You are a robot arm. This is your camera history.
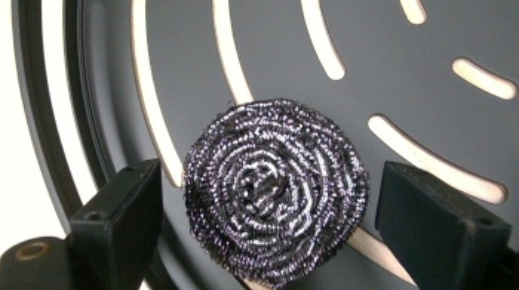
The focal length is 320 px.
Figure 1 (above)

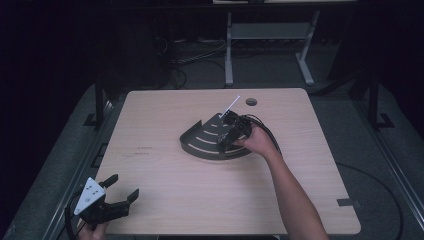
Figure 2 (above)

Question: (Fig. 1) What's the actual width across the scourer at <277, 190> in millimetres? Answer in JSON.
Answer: {"value_mm": 56}

